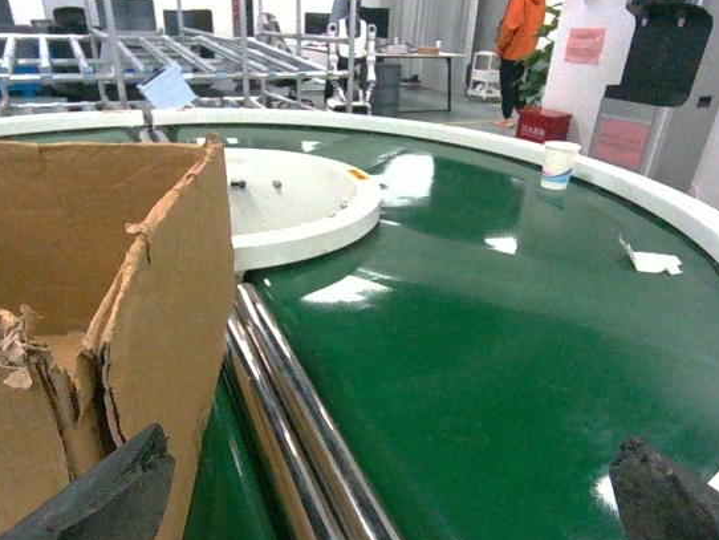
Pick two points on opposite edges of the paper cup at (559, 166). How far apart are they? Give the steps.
Actual size ~ 9.8 cm
Edge pixels: (558, 188), (562, 141)
Size in the image = sqrt((562 - 558)**2 + (188 - 141)**2) = 47 px
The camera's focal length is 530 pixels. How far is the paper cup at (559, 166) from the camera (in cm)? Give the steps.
Distance from the camera = focal length * actual size / size in the image = 530 * 9.8 / 47 = 110.5 cm
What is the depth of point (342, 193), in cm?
100.5
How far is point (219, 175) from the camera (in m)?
0.420
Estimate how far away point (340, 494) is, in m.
0.380
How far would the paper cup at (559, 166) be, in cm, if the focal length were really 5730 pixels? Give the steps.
Distance from the camera = focal length * actual size / size in the image = 5730 * 9.8 / 47 = 1194.8 cm
